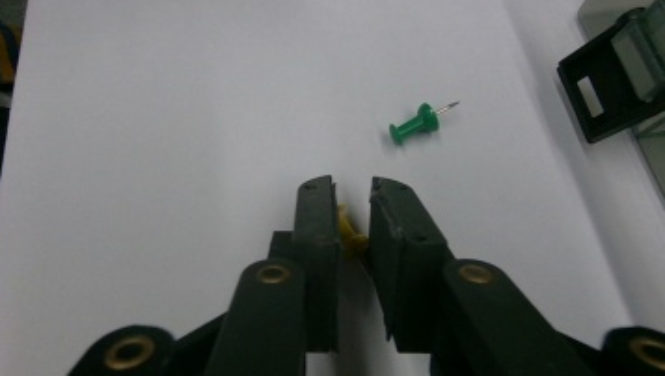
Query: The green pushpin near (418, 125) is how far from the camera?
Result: 12.1 cm
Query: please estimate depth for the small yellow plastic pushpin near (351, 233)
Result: 9.8 cm
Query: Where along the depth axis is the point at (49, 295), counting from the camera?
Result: 10.9 cm
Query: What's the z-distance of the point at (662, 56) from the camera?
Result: 10.1 cm
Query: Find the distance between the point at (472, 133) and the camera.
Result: 12.6 cm
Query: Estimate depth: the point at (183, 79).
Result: 13.4 cm
